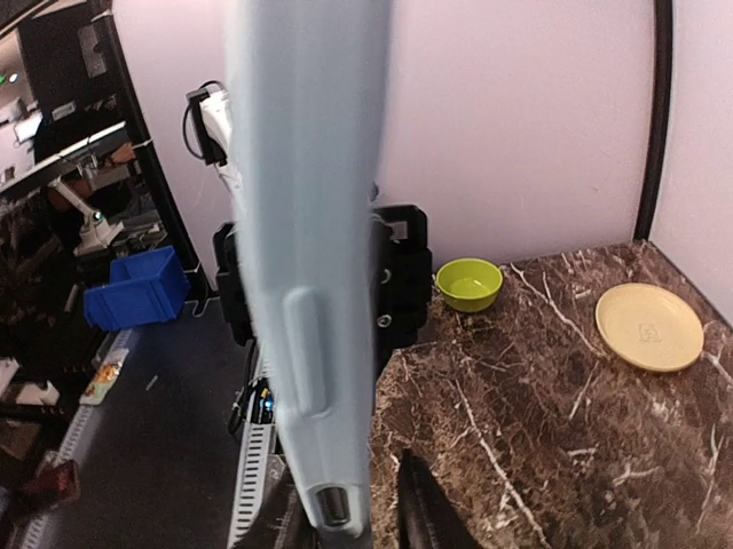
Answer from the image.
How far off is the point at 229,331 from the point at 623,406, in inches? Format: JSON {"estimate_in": 26.4}
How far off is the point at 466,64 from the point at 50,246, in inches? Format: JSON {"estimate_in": 163.5}
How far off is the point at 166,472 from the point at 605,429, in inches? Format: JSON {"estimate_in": 23.9}
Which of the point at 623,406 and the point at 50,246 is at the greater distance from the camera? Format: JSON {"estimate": "point at 50,246"}
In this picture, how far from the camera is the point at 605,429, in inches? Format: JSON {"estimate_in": 16.4}
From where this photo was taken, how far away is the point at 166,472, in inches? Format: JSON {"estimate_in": 18.5}
